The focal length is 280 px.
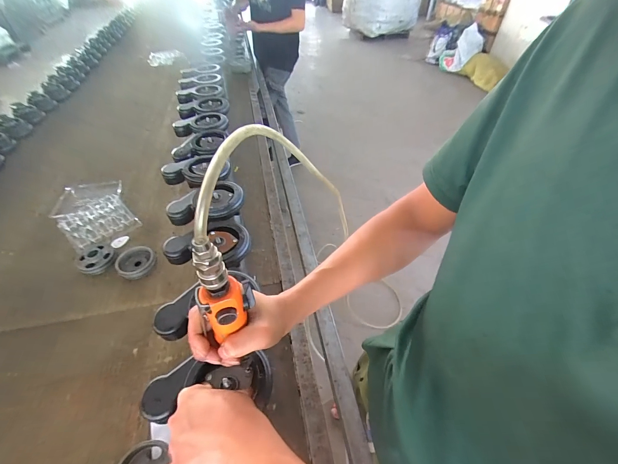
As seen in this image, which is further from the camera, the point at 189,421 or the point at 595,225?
the point at 189,421

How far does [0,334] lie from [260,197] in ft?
2.340

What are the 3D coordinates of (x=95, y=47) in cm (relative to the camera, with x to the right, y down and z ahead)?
(-150.9, -129.9, 199.6)

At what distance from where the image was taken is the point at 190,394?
12.30 inches

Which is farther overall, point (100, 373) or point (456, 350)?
point (100, 373)

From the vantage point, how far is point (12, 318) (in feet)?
2.138

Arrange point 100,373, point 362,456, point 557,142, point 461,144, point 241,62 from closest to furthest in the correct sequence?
point 557,142, point 461,144, point 362,456, point 100,373, point 241,62

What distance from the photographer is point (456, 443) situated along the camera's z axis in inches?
10.33

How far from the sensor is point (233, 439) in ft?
0.829

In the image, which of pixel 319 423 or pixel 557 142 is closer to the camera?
pixel 557 142

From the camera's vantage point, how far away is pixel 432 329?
0.313 metres

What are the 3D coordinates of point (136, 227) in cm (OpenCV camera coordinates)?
(-52.4, -1.4, 85.9)

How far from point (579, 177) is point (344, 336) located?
1.355 m

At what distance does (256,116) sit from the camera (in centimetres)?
149.1

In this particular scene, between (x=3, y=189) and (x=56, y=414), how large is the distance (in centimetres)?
93.3

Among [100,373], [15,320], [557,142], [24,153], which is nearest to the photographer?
[557,142]

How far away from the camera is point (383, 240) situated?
393 mm

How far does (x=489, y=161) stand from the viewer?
26.8 cm

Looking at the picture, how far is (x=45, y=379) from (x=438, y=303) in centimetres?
73.3

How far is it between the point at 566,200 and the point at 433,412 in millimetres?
231

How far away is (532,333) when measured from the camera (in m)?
0.208

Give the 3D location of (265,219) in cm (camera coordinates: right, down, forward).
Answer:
(-13.8, -4.0, 89.4)

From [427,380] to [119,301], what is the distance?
69.6cm
